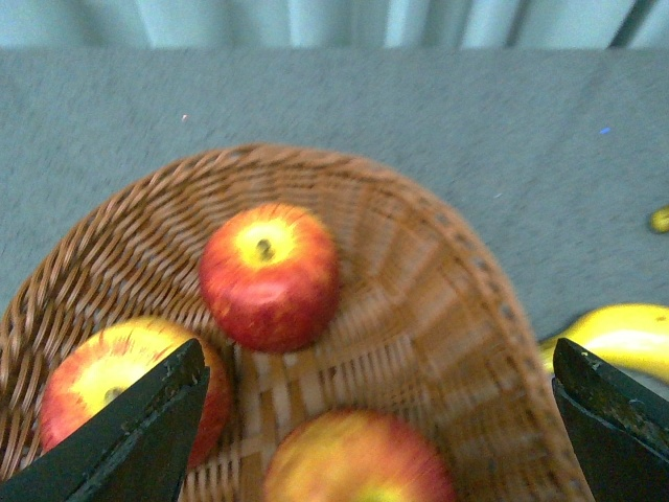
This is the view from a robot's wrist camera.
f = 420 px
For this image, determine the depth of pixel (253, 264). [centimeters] Approx. 18.8cm
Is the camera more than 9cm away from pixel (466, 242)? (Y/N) Y
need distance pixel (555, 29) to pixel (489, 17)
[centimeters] Approx. 8.7cm
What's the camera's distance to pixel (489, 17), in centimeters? Approx. 41.1cm
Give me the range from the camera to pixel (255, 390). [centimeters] Approx. 22.6cm
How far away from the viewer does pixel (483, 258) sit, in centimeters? Approx. 20.9cm
